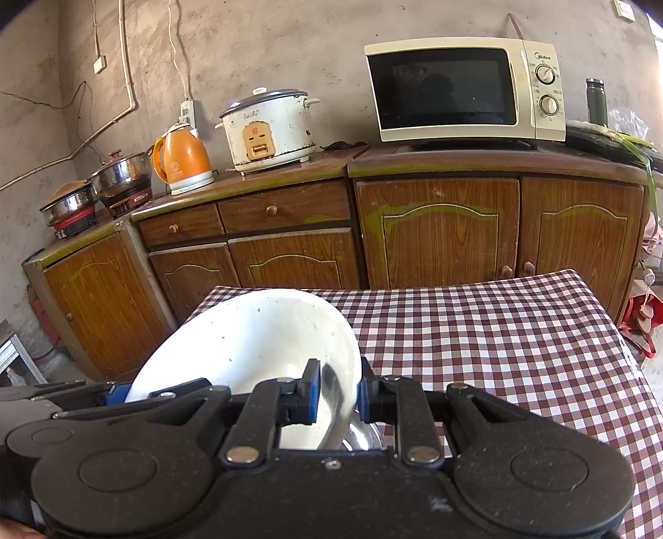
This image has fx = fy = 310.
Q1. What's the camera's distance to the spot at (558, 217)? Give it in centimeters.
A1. Approximately 54.9 centimeters.

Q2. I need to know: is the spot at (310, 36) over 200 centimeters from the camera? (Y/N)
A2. N.

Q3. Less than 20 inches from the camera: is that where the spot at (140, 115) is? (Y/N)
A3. N.

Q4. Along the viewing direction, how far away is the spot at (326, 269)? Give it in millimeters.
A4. Its depth is about 813 millimeters.

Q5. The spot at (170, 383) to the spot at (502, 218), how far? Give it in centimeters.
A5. approx 67.8 centimeters

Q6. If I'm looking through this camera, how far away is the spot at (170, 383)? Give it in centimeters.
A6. Roughly 16.8 centimeters from the viewpoint.

